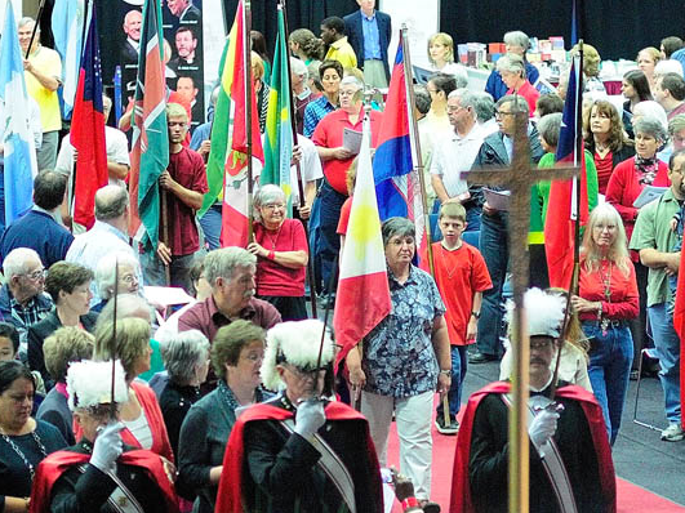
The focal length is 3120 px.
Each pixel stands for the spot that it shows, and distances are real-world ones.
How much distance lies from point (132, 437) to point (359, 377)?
12.9ft

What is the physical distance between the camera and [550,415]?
10748mm

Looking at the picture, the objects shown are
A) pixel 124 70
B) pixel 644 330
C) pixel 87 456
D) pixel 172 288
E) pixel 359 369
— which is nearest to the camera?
pixel 87 456

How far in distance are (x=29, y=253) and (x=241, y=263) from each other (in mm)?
1339

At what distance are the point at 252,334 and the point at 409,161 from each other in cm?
548

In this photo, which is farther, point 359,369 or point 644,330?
point 644,330

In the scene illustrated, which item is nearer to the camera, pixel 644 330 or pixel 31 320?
pixel 31 320

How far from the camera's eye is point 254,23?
40.4 m

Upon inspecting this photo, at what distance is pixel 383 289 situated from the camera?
47.8 feet

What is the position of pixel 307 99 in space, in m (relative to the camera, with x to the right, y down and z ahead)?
(-0.29, -1.29, 25.74)

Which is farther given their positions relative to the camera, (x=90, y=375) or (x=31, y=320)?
(x=31, y=320)

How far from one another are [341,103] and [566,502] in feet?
38.5

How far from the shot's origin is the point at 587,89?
26800mm

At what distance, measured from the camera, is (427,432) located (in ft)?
48.8

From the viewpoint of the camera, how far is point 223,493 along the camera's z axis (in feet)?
34.6

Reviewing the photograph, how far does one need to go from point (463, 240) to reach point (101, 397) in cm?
1075

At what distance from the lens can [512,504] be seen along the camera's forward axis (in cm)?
640

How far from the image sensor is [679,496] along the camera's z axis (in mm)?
16596

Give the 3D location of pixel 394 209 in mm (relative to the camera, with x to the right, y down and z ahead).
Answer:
(283, -258, 17088)

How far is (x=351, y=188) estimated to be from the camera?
19178 mm

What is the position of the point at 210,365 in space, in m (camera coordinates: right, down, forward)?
(-0.57, 0.47, 13.47)

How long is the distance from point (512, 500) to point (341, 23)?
2372cm

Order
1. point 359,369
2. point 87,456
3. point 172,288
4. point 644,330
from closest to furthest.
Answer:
point 87,456, point 359,369, point 172,288, point 644,330
